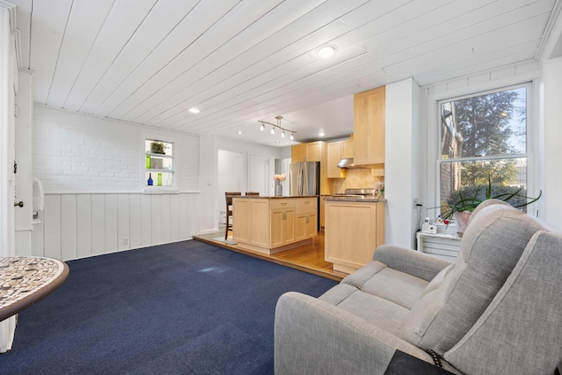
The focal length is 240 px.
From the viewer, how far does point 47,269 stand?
94 cm

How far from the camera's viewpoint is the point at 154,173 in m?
4.85

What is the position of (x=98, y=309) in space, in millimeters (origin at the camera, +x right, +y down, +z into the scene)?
(-1687, 1130, 2197)

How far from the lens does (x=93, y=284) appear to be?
2788mm

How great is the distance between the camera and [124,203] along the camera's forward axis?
431cm

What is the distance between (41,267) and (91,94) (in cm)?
308

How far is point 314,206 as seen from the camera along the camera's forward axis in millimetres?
4589

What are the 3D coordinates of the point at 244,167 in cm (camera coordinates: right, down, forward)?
(-103, -55, 673)

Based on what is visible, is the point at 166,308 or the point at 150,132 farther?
the point at 150,132

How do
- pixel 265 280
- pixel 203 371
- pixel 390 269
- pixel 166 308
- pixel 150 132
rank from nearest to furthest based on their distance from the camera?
pixel 203 371 < pixel 390 269 < pixel 166 308 < pixel 265 280 < pixel 150 132

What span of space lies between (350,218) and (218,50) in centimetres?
223

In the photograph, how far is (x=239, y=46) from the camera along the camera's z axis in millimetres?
2053

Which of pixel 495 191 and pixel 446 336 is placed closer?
pixel 446 336

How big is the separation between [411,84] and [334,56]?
3.50 ft

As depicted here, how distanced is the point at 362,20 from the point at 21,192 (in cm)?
339

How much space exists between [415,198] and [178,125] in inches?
167

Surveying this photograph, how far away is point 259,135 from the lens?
19.3ft

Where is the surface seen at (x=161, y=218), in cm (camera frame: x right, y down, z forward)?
(-241, 62, 479)

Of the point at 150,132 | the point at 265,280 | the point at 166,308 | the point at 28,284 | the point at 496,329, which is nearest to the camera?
the point at 496,329

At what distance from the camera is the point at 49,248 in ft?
11.7

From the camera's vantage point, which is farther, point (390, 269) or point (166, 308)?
point (166, 308)

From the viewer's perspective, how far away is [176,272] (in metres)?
3.14

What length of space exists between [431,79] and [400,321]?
2.68m
